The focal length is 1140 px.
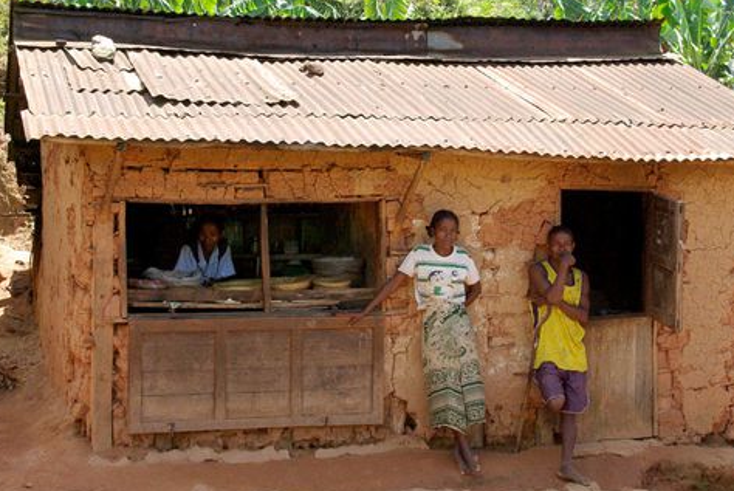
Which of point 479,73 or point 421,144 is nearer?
point 421,144

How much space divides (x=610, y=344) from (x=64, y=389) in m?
3.89

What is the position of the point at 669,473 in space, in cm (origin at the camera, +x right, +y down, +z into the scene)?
(215, 162, 800)

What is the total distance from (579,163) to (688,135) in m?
0.76

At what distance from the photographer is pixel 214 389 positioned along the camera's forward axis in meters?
7.33

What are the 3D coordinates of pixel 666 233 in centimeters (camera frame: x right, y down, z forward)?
(207, -9, 781)

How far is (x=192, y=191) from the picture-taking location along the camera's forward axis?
7.25m

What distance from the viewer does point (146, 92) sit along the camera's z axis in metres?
7.37

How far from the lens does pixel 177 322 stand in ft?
23.9

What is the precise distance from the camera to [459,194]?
25.1 feet

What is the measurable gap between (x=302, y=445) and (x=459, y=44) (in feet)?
11.8

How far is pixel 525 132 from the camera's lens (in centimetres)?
750

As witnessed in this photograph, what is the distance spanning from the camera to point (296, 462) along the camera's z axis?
7.41 meters

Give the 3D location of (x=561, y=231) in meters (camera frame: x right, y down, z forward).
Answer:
(1.30, -0.09, 7.59)

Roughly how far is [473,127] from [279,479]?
2.59 meters

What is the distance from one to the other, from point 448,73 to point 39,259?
5.54 m

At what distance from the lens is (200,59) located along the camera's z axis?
8.33 m

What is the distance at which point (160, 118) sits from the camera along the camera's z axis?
272 inches

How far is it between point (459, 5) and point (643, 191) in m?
14.8

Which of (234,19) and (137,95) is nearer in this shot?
(137,95)

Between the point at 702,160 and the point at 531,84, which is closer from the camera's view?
the point at 702,160
